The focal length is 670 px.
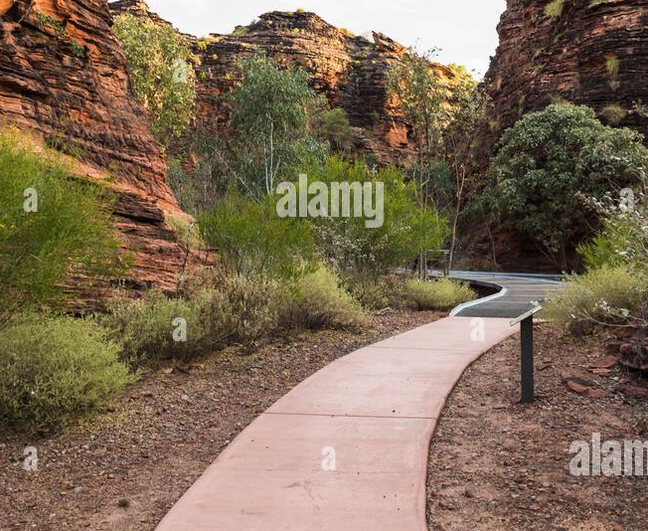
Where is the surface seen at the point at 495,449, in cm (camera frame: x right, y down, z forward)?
(138, 147, 542)

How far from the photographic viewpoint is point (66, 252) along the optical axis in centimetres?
644

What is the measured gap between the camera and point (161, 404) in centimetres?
666

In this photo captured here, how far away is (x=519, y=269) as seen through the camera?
103ft

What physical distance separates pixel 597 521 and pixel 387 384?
3279mm

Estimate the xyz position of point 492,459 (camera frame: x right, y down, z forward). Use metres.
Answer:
(1.30, 1.49, 5.21)

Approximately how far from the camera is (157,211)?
10.3 meters

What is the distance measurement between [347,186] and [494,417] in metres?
8.36

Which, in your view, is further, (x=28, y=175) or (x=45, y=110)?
(x=45, y=110)

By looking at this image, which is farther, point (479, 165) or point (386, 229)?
point (479, 165)

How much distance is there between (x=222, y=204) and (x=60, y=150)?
10.1 ft

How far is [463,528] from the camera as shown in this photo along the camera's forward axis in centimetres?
404

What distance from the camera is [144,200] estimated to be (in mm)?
10167

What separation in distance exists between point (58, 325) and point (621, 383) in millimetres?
5565

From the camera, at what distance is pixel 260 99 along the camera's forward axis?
109 ft

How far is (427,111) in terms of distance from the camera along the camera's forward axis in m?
32.7

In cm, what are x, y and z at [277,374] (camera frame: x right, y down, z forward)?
(-54, 126, 792)

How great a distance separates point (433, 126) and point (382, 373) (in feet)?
88.2

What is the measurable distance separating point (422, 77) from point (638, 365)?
2675 centimetres

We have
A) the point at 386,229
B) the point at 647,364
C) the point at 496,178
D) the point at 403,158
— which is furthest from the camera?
the point at 403,158

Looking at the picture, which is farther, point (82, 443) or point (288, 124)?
point (288, 124)

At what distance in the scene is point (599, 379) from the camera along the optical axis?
7105mm

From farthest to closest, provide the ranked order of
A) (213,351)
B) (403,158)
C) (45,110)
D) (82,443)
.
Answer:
(403,158) > (45,110) > (213,351) > (82,443)
